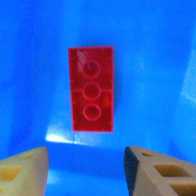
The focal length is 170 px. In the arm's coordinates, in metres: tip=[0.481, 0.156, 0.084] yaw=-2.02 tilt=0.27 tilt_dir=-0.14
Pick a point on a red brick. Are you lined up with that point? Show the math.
Red brick: at (91, 89)
Spot straight below the gripper: (91, 124)
Error right in the image ~ 0.001 m
Error up in the image ~ 0.028 m
Image right, in the arm's axes = (cos(yaw), sin(yaw)) = (cos(-2.02), sin(-2.02)) = (-0.434, -0.901)
Image up, in the arm's axes = (-sin(yaw), cos(yaw)) = (0.901, -0.434)
Move = error right * image right + error up * image up = 0.001 * (-0.434, -0.901) + 0.028 * (0.901, -0.434) = (0.025, -0.013) m
New position = tip + move = (0.481, 0.156) + (0.025, -0.013) = (0.506, 0.143) m
Length of the move = sqrt(0.025**2 + (-0.013)**2) = 0.028 m
Lined up (within 0.02 m)? 0.028 >= 0.02, so no
